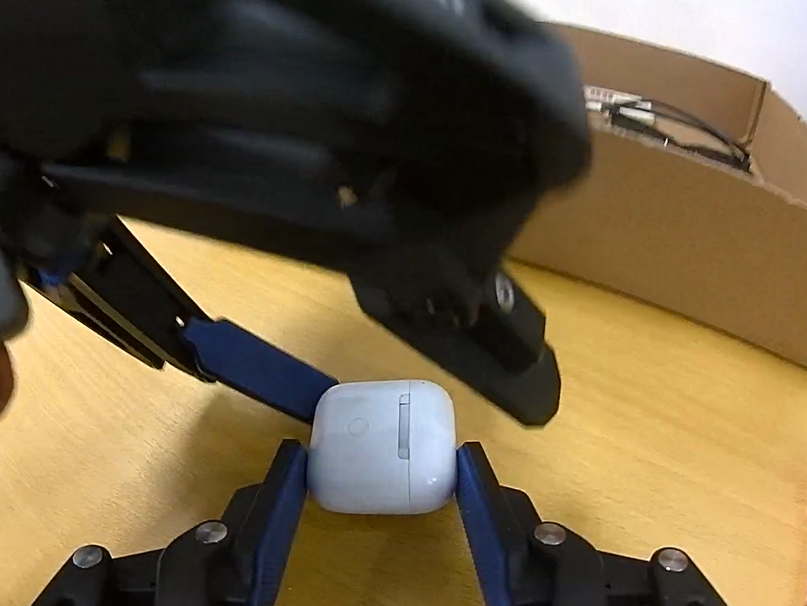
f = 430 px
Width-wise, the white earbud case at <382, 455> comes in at 4.0 centimeters.
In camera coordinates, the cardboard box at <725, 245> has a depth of 12.8 centimeters.
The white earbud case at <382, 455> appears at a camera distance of 10.9 centimeters.
